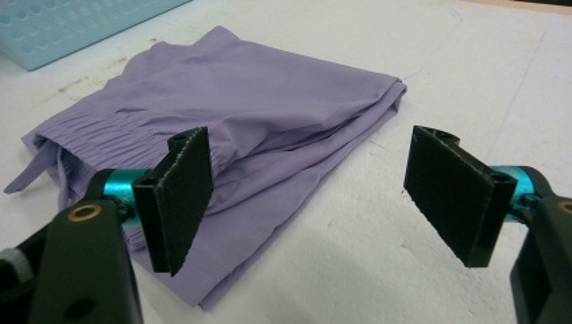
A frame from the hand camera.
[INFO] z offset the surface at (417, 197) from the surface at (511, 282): 3.5 cm.
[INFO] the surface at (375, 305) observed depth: 12.8 cm.
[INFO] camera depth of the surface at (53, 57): 34.3 cm.
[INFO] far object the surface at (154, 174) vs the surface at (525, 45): The surface at (525, 45).
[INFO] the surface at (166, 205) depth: 7.7 cm.
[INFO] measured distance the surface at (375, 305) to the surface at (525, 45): 27.3 cm.
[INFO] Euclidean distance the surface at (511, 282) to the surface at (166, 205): 8.9 cm.
